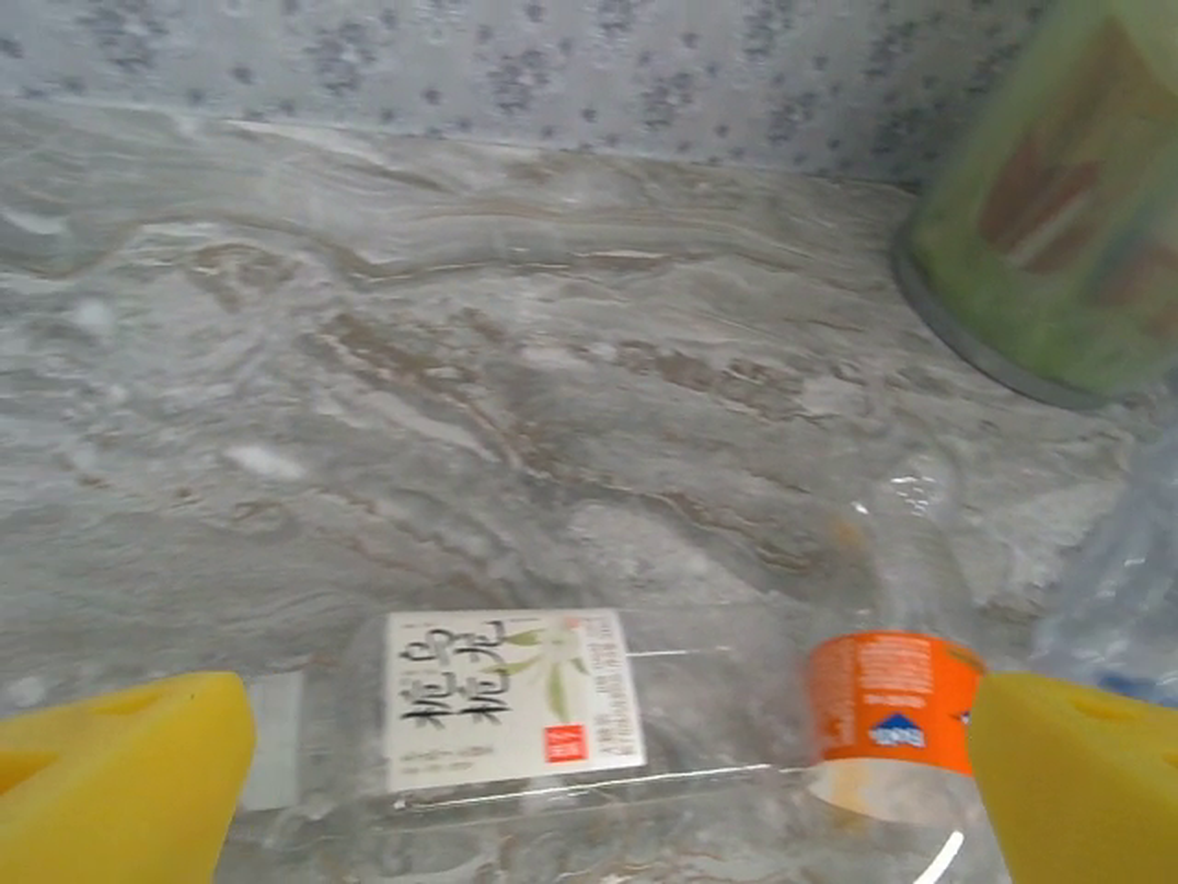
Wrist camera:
the white label at pixel (518,708), width
Answer in millimetres. Number only.

55

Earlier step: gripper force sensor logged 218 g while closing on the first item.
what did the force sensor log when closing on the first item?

218 g

Distance of the white label at pixel (518,708) from the lens in millimetres? Number only.

231

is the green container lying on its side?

No, it's standing upright.

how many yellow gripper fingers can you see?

Two yellow gripper fingers are visible.

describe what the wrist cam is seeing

Two yellow gripper fingers over a grey-brown marbled surface, with a clear bottle lying down, an orange-labelled clear bottle beside it, a green container at upper right and floral-patterned material along the back.

